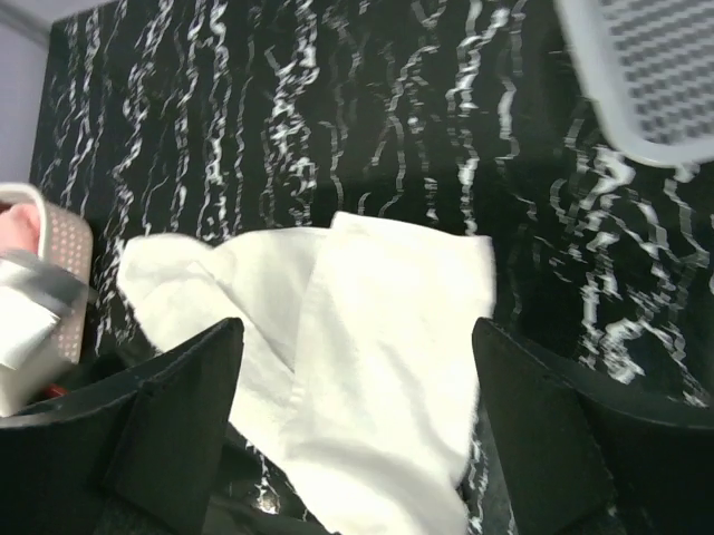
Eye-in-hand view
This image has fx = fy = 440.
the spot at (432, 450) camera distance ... 40cm.
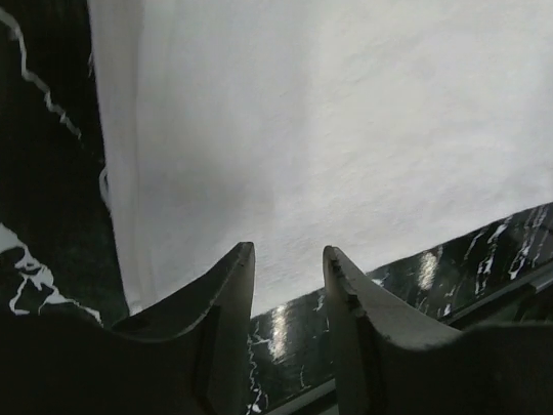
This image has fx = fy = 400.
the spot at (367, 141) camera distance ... 21cm.
